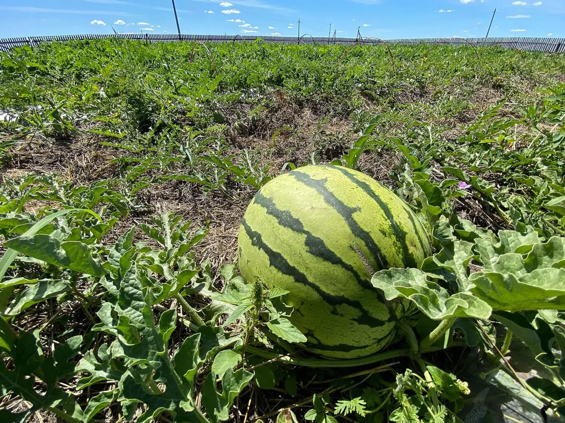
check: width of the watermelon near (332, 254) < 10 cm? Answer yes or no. No.
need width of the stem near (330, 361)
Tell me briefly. I'd put it at 0.9 cm.
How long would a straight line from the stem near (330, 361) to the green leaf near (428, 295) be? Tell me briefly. ~18.2 cm
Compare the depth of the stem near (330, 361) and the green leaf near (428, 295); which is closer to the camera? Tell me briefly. The green leaf sits closer.
